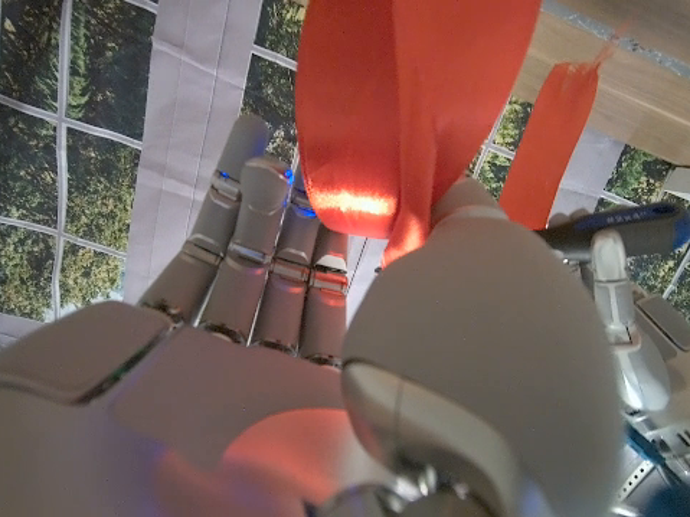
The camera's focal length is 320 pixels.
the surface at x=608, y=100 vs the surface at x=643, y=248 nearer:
The surface at x=643, y=248.
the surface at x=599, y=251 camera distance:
228 mm.
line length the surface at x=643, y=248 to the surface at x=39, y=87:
802 mm.
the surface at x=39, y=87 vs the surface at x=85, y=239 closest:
The surface at x=39, y=87.
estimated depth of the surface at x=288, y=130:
575 mm.
